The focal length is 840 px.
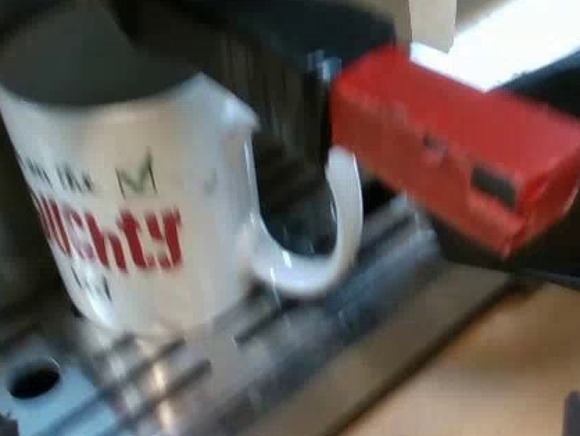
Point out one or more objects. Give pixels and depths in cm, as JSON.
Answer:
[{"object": "white mug", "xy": [128, 222], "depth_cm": 28.1}]

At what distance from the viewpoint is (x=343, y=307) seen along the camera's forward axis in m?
0.320

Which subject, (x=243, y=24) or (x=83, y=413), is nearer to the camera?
(x=243, y=24)

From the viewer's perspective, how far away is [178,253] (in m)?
0.293

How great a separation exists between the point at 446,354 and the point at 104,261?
0.160 meters

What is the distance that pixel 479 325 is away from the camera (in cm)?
38.0

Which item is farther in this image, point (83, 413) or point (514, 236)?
point (83, 413)

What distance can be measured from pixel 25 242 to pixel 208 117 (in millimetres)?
118

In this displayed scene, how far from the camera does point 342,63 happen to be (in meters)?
0.165

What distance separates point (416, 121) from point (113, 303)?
7.27 inches

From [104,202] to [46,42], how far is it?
60 millimetres

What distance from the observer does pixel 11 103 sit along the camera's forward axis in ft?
0.884

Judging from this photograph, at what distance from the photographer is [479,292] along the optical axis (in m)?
0.357

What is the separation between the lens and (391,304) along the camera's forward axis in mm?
325

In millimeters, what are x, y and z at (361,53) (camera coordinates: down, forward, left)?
(-32, 167, -14)

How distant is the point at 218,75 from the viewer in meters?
0.189

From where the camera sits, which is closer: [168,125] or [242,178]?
[168,125]

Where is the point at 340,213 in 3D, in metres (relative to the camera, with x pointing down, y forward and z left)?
(-0.002, 0.285, -0.017)
